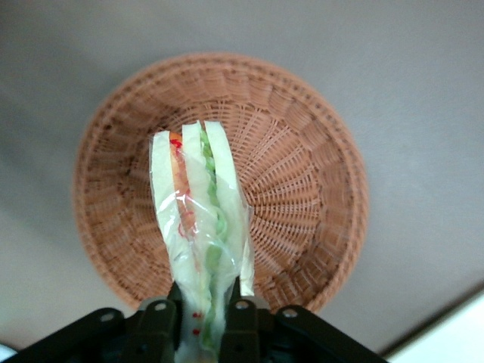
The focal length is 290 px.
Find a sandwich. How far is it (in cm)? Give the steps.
Position in the image: (200, 207)
Edges: (166, 247), (249, 235)
Apparent size = √((249 − 166)² + (247 − 235)²) = 84 px
True size ≈ 4.5 cm
Distance = focal length × true size / apparent size = 290 × 4.5 / 84 = 15.5 cm
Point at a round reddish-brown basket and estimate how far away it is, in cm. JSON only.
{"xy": [299, 164], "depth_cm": 30.8}
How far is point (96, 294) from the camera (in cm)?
39.2
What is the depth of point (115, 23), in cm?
30.3
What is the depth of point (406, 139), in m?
0.302
